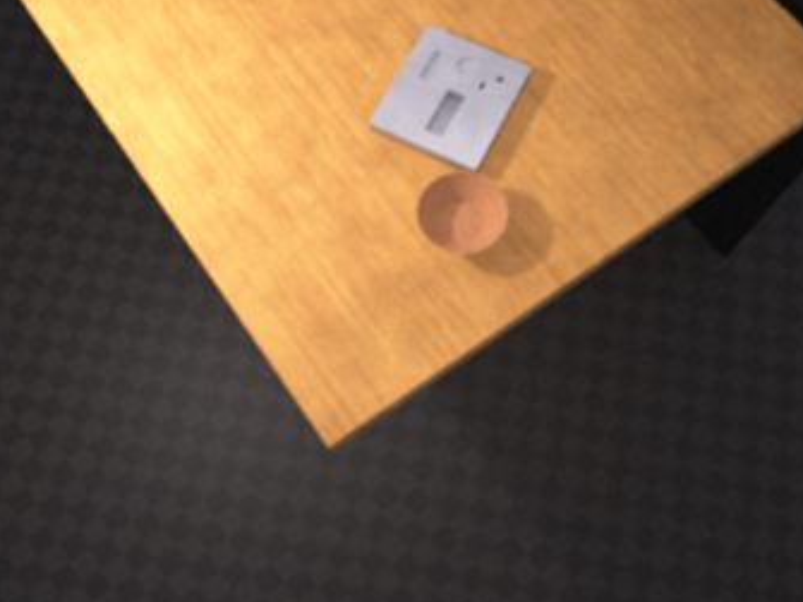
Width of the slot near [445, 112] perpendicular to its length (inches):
1.0 inches
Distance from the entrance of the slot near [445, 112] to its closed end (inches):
0.6 inches
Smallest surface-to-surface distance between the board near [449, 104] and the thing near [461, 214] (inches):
0.7 inches
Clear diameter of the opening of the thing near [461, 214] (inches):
4.3 inches
